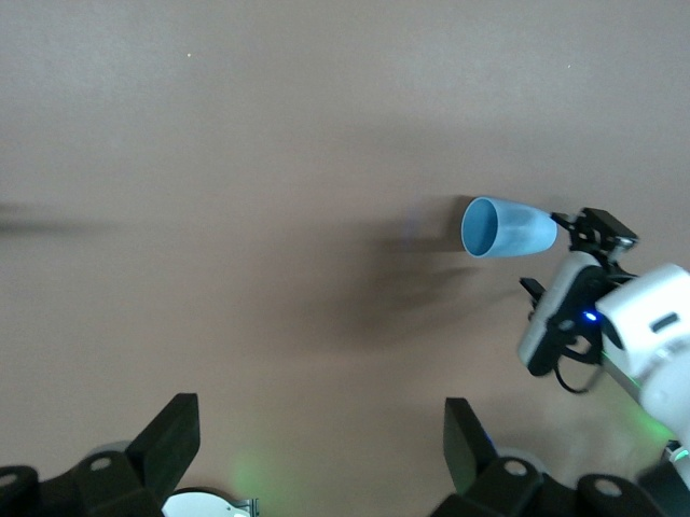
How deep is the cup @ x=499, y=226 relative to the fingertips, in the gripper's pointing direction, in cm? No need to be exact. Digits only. 35
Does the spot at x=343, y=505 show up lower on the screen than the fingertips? yes
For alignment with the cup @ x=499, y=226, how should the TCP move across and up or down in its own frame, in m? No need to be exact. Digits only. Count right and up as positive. [0.19, 0.08]
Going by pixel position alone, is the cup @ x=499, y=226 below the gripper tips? no
